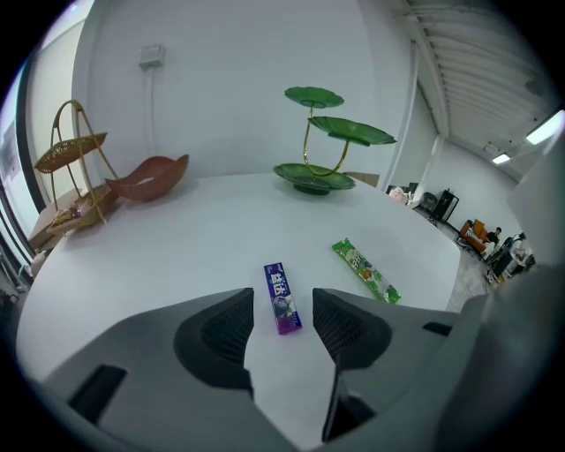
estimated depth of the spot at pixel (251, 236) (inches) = 8.1
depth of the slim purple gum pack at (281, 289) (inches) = 5.1
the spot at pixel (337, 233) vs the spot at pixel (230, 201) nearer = spot at pixel (337, 233)
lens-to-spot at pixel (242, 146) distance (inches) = 20.4
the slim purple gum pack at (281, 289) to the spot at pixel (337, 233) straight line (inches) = 6.0
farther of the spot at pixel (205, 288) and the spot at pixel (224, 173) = spot at pixel (224, 173)
